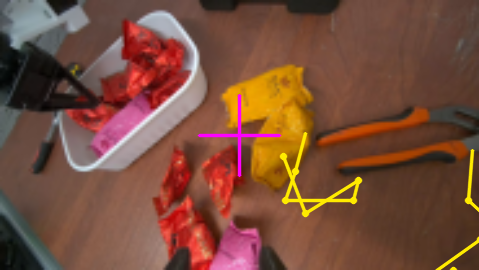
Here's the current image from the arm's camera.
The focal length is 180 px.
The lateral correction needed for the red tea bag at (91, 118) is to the left.
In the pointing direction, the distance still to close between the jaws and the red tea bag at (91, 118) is 0.230 meters.
